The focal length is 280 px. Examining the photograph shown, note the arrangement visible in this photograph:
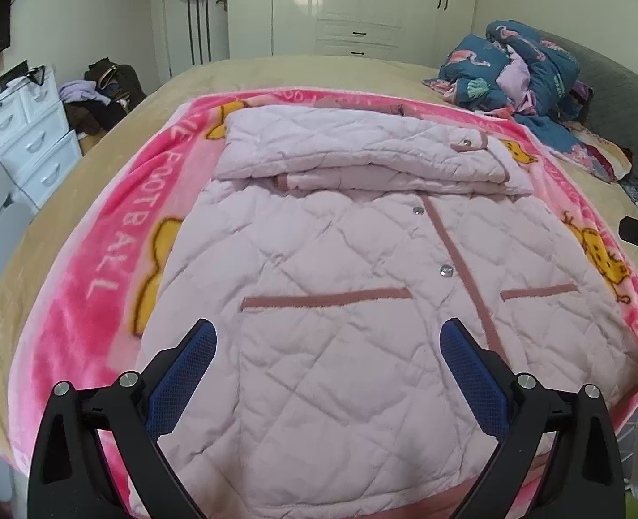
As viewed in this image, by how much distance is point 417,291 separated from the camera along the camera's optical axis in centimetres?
23.6

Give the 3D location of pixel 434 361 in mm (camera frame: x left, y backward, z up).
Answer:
(-88, -188, -78)

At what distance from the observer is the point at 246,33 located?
1.78 m

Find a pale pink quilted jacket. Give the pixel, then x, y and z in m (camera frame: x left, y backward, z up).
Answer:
(327,275), at (-0.007, -0.245, -0.014)

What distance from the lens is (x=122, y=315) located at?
22.9cm

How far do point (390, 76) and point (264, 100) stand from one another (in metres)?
0.79

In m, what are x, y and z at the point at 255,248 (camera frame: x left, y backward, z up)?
(0.062, -0.264, 0.010)

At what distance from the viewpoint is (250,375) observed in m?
0.18

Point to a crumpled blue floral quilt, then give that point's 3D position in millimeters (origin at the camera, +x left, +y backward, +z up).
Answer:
(519, 68), at (-824, -697, 774)

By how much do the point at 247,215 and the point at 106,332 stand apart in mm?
203

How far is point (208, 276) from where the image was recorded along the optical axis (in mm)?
236

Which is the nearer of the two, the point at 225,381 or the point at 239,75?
the point at 225,381

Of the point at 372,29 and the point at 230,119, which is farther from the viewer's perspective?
the point at 372,29

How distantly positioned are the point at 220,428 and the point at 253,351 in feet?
0.20

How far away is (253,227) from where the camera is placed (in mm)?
284

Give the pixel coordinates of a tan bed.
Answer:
(281, 68)

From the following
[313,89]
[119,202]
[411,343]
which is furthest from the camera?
[313,89]

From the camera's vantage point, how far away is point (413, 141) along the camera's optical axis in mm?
354

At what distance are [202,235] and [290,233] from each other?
94 millimetres

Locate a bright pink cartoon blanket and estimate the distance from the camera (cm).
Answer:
(102, 248), 27.9 cm

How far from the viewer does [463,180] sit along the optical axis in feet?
1.13
